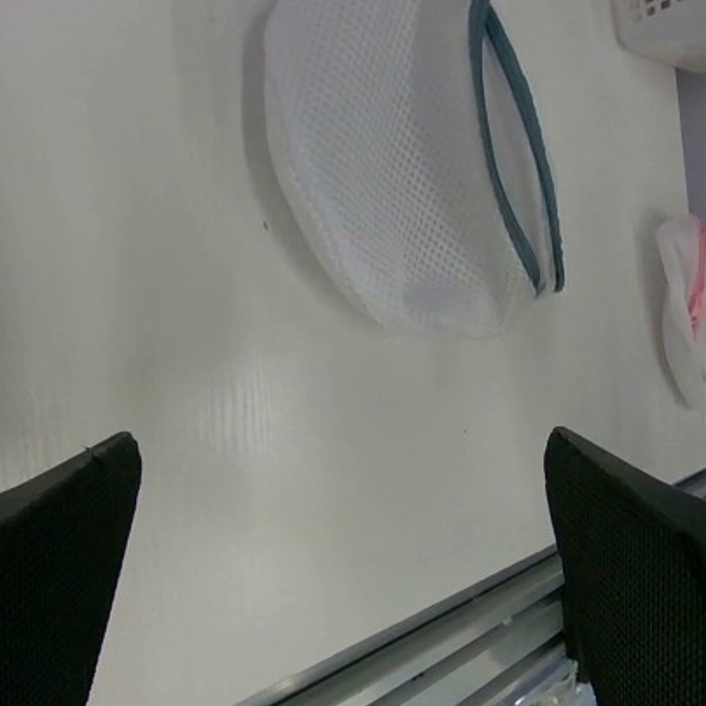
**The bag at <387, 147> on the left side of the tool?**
No.

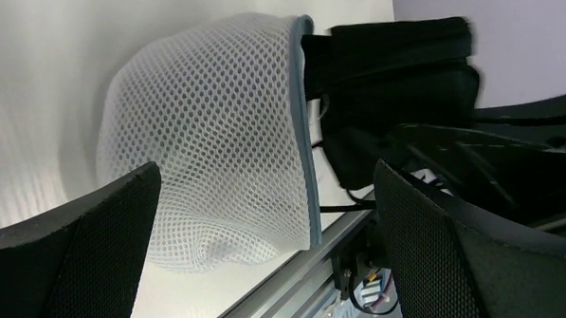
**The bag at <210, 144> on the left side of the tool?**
Yes.

